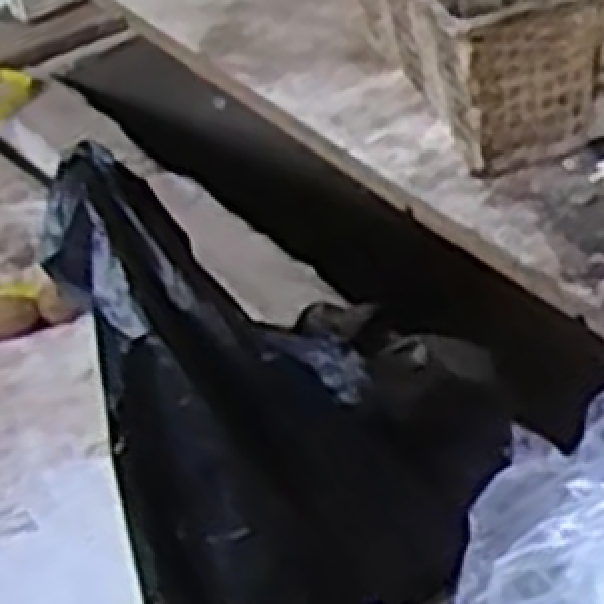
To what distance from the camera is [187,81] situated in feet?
5.436

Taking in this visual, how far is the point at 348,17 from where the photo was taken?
1488 mm

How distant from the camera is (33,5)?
1.624m

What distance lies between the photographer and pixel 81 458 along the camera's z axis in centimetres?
109.3

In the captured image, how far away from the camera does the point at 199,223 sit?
4.214 feet

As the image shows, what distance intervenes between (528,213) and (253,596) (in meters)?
0.474

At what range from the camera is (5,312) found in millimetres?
1250

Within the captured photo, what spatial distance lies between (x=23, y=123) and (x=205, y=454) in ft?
2.563

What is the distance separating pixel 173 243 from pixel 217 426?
116 millimetres

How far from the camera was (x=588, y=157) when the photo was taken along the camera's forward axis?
1.274m

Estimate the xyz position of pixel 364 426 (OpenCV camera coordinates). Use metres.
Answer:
(0.036, 0.071, 0.855)

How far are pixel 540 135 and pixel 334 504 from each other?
518 millimetres

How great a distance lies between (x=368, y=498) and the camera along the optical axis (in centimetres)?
86.0

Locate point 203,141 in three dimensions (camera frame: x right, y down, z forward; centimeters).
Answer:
(-11.8, -19.2, 175.5)

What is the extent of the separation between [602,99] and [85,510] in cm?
56.2

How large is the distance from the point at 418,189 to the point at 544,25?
0.181 metres

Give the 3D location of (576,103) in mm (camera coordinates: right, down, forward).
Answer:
(238, -172, 1254)

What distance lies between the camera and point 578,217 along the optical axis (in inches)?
47.41
